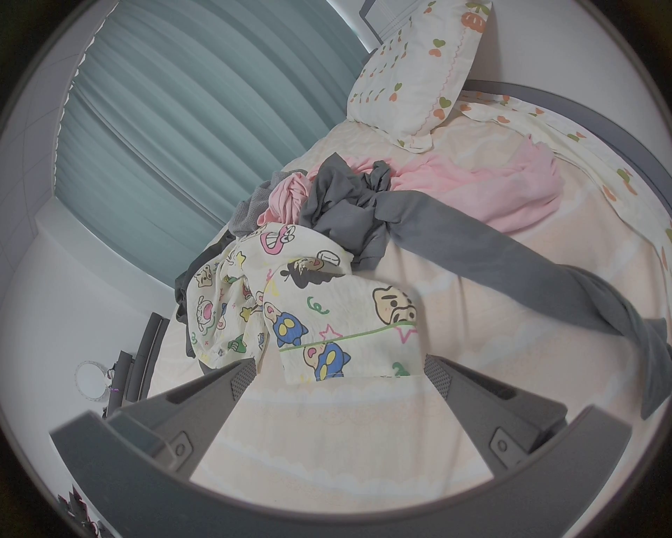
### Say whether the point at (256, 205) is located less than 70 centimetres from the camera that shot this. Return a boolean.
True

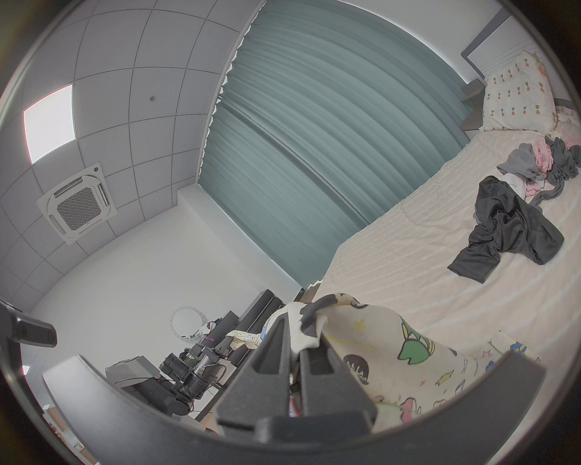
### Say whether the point at (353, 110) is located less than 200 centimetres from the camera that shot this. Return a boolean.
True

